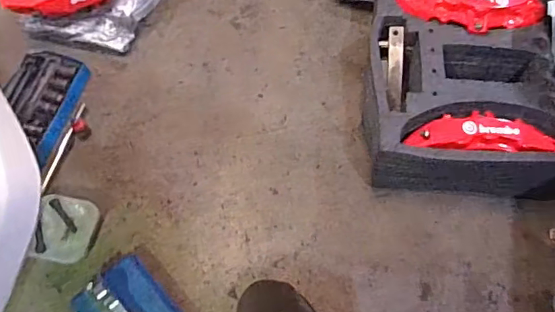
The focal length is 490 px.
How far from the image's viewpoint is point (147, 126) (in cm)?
105.8

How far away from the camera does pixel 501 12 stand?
0.946 m

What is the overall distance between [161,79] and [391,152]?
0.549m

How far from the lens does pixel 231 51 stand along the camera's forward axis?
111.5cm

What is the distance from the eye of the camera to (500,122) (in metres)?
0.871

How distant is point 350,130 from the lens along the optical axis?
1.038m

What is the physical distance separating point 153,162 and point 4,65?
1.391 ft

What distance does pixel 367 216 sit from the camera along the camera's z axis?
96.1cm

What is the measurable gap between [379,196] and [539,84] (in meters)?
0.374

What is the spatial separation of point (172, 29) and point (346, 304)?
0.712 m

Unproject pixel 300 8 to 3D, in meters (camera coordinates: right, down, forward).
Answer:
(0.057, -0.348, 1.147)

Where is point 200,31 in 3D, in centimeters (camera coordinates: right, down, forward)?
(-17.2, -28.3, 113.4)

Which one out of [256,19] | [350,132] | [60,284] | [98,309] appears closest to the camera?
[98,309]

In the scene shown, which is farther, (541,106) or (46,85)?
(46,85)

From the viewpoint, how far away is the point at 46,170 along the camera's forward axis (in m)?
0.998

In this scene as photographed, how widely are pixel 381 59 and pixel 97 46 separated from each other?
2.002 feet

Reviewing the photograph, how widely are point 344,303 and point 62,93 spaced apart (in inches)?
27.89

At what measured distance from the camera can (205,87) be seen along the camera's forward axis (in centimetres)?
108.9

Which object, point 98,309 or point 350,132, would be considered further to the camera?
point 350,132

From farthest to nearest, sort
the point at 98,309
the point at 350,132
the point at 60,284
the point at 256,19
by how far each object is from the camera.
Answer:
the point at 256,19 → the point at 350,132 → the point at 60,284 → the point at 98,309

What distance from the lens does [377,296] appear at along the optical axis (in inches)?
36.13

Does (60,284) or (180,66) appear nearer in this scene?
(60,284)

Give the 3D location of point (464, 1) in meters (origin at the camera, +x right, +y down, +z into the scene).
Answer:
(0.372, -0.306, 0.930)
